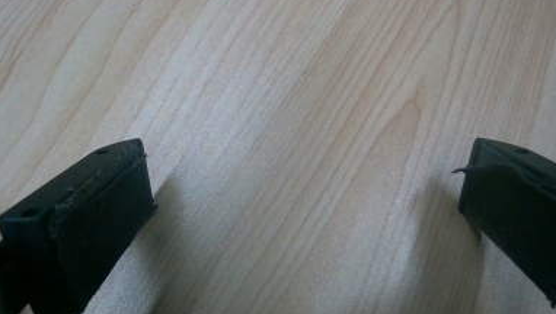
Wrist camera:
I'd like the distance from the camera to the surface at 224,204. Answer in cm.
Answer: 10
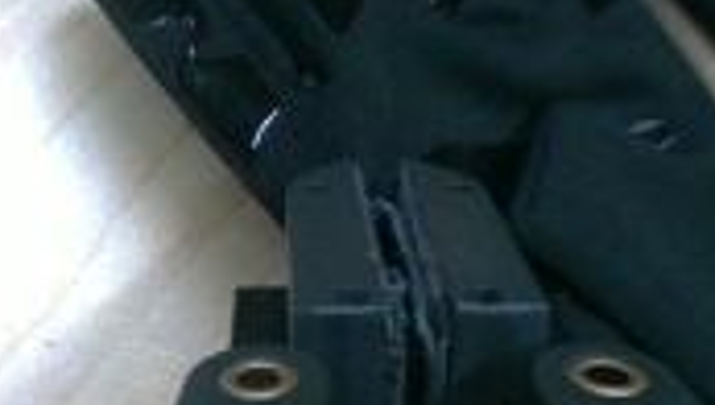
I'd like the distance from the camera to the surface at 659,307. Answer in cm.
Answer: 14
